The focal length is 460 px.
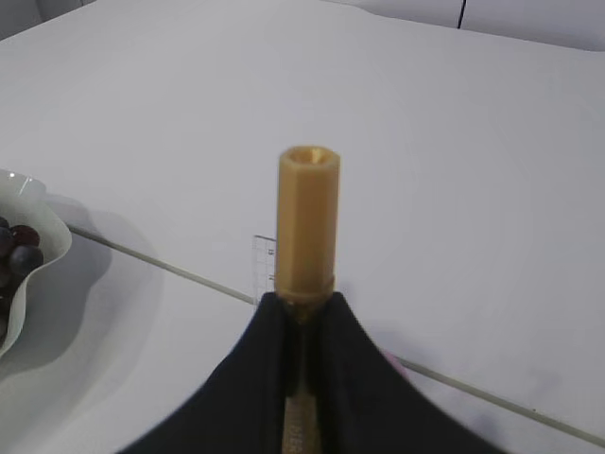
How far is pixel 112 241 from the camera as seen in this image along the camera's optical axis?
0.366 metres

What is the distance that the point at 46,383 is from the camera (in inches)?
10.96

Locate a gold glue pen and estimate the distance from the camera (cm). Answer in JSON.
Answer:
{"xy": [308, 218], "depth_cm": 9.5}

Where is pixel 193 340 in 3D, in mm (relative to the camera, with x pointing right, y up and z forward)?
(-71, -84, 298)

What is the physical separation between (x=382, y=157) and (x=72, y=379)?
31.1 centimetres

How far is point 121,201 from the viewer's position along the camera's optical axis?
0.401 metres

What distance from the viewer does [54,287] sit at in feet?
1.091

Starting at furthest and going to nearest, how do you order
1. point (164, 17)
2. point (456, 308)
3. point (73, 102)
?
1. point (164, 17)
2. point (73, 102)
3. point (456, 308)

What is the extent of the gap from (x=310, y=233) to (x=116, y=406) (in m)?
0.229

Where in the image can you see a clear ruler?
(261, 265)

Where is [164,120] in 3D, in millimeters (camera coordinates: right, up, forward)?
(-150, 95, 500)

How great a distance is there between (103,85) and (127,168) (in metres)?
0.181

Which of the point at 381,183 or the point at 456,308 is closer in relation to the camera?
the point at 456,308

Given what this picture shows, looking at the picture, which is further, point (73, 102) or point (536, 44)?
point (536, 44)

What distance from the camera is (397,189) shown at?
0.410m

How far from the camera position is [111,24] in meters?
0.709

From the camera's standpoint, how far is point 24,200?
0.331 meters

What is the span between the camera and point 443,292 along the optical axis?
32.4 cm

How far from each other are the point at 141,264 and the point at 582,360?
0.302 metres
